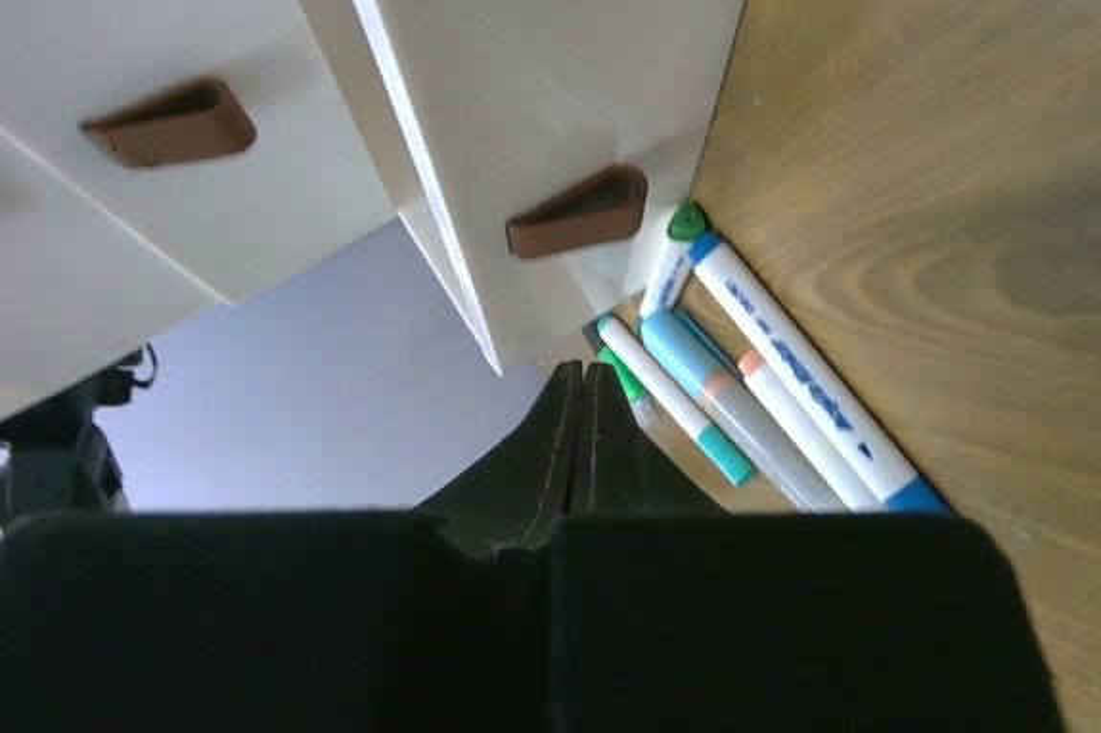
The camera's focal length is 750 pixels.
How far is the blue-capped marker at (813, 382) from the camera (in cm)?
21.2
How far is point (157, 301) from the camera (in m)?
0.290
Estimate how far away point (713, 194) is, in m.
0.225
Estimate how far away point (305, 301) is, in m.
0.942
